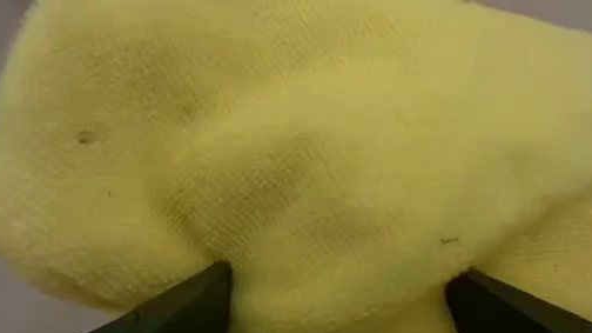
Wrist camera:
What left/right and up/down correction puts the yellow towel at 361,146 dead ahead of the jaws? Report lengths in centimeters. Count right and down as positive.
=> +0.2, -3.8
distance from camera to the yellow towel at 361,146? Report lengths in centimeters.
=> 9.5
